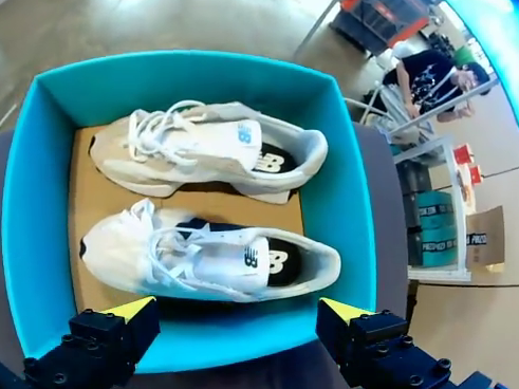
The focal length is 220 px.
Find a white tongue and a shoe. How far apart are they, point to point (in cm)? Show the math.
White tongue: pixel (237, 266), depth: about 19.1 cm
Shoe: pixel (147, 251), depth: about 19.6 cm
Offset in the image plane: about 8.5 cm
Depth offset = 19.6 - 19.1 = 0.5 cm
Distance = sqrt(offset in the image plane^2 + depth offset^2) = sqrt(8.5^2 + 0.5^2) = 8.5 cm
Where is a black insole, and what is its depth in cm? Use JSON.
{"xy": [274, 161], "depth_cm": 28.9}
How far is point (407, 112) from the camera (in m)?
0.93
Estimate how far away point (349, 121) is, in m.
0.22
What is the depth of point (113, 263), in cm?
20.1
